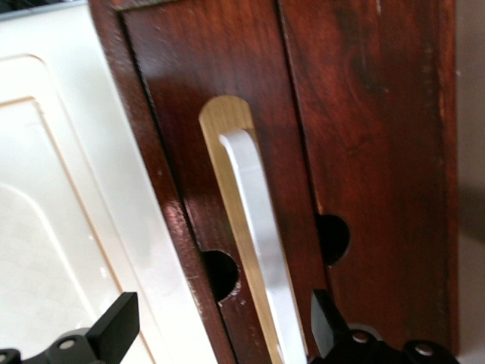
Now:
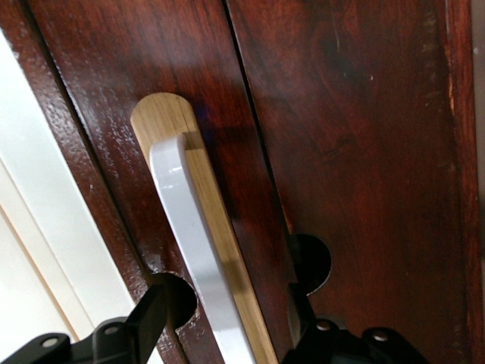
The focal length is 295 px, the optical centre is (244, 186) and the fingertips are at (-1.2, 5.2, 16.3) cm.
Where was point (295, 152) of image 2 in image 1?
[327, 146]
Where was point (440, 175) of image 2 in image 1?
[432, 168]
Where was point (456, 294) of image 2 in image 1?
[440, 263]
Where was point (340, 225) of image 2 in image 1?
[358, 208]
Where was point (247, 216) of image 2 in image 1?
[285, 200]
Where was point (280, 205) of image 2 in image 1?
[313, 190]
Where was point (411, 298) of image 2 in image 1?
[408, 267]
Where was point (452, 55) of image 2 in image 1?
[442, 76]
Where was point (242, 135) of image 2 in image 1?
[286, 132]
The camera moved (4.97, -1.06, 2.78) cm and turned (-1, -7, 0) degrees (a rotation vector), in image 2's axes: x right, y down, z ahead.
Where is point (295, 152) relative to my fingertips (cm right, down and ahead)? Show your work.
In image 1: (327, 146)
Lens distortion: small
Corrected for the turn = (327, 146) rotated by (1, 7, 0) degrees = (368, 139)
Disparity in x = 368 - 295 = 73 px
Pixels from centre = 368 - 244 = 124 px
Depth = (focal length × move right - pixels from centre × move ahead) / disparity = (295 × 4.97 - 124 × 2.78) / 73 = (1466.15 - 344.72) / 73 = 1121.43 / 73 = 15.4 cm
Right of the camera = (x - centre x) × depth / focal length = (295 - 244) × 15.4 / 295 = 2.7 cm
Down from the camera = (y - centre y) × depth / focal length = (152 - 186) × 15.4 / 295 = -1.8 cm
Offset = (right, down, depth) - fingertips = (2.7, -1.8, 15.4) - (-1.2, 5.2, 16.3) = (3.9, -7.0, -0.9) cm
Is that point where the fingertips would close? no
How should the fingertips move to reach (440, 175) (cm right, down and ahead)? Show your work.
In image 1: (432, 168)
Lens distortion: small
Corrected for the turn = (432, 168) rotated by (1, 7, 0) degrees = (488, 161)
Disparity in x = 488 - 440 = 48 px
Pixels from centre = 488 - 244 = 244 px
Depth = (focal length × move right - pixels from centre × move ahead) / disparity = (295 × 4.97 - 244 × 2.78) / 48 = (1466.15 - 678.32) / 48 = 787.83 / 48 = 16.4 cm
Right of the camera = (x - centre x) × depth / focal length = (440 - 244) × 16.4 / 295 = 10.9 cm
Down from the camera = (y - centre y) × depth / focal length = (175 - 186) × 16.4 / 295 = -0.6 cm
Offset = (right, down, depth) - fingertips = (10.9, -0.6, 16.4) - (-1.2, 5.2, 16.3) = (12.1, -5.8, 0.1) cm
Is that point where the fingertips would close? no
